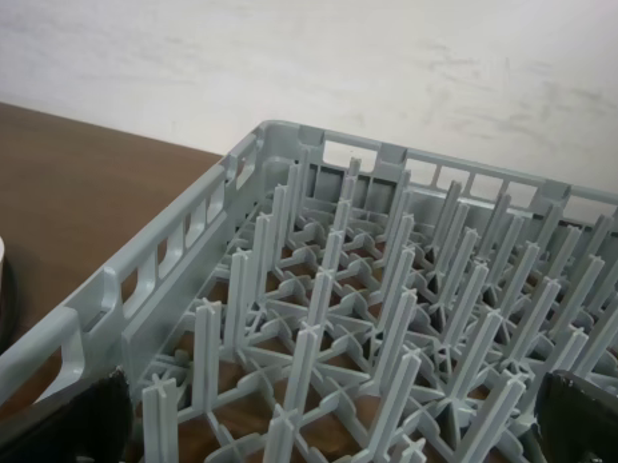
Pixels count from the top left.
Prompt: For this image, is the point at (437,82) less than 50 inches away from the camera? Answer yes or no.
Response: yes

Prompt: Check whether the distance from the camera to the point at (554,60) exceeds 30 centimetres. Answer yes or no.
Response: yes

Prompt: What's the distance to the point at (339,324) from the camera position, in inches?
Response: Its depth is about 13.0 inches.

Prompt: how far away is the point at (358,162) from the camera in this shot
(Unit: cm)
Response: That's 49.9 centimetres.

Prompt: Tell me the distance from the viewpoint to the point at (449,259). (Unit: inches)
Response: About 17.5 inches from the camera.

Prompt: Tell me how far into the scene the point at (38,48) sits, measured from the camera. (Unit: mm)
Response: The camera is 648 millimetres from the point at (38,48).

